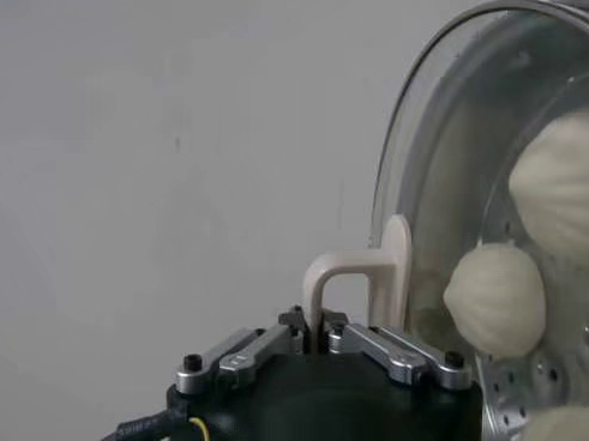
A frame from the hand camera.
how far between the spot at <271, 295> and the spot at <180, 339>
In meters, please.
approximately 0.140 m
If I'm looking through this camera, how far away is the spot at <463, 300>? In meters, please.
approximately 0.268 m
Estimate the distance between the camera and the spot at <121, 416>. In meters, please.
approximately 0.541 m
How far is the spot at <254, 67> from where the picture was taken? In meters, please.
approximately 0.513 m
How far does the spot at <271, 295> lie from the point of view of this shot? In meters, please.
approximately 0.535 m
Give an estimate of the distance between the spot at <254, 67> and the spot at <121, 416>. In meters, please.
approximately 0.509 m
